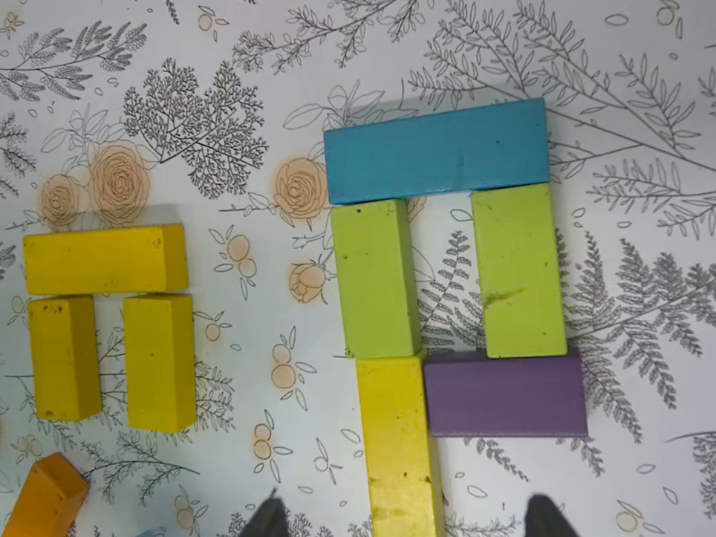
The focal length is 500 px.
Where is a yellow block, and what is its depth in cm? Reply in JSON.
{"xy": [405, 469], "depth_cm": 20.5}
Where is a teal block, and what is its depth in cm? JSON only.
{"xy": [434, 151], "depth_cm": 19.4}
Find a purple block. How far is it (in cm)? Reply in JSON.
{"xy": [504, 394], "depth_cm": 19.1}
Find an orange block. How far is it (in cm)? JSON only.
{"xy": [36, 528], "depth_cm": 26.9}
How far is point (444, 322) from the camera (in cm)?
21.1
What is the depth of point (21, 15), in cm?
27.3
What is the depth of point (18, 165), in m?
0.280
